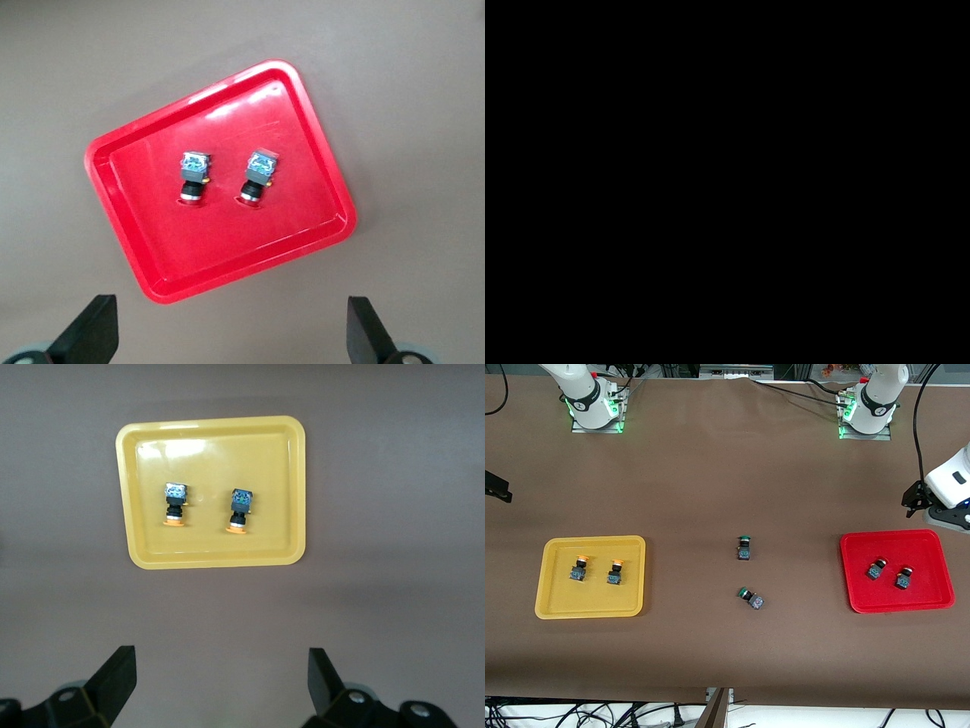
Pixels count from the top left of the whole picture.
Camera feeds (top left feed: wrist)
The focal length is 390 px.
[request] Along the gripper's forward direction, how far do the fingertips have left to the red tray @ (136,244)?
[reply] 403 millimetres.
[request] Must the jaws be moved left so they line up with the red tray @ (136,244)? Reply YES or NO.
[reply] YES.
